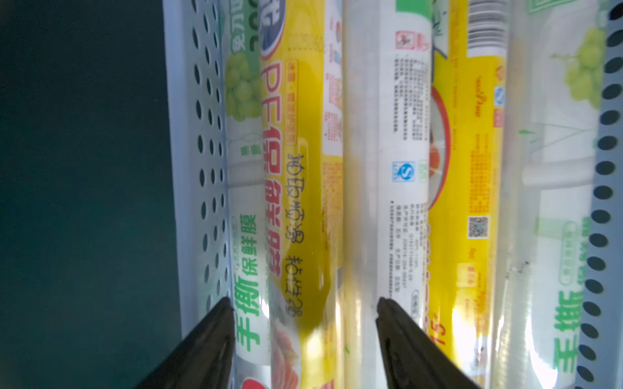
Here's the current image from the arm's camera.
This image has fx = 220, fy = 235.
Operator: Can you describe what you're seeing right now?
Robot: I see several long rolls in yellow, white and green packaging with Chinese writing, standing side by side in a pale plastic basket with holes in its sides.
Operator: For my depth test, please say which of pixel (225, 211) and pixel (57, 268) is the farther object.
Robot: pixel (57, 268)
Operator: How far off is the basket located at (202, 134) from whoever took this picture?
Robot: 4.2 inches
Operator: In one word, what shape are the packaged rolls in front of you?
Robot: Cylindrical
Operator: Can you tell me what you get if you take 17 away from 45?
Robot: It's 28.
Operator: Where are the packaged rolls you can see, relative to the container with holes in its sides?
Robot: The rolls are inside the container.
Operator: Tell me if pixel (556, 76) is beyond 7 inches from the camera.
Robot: no
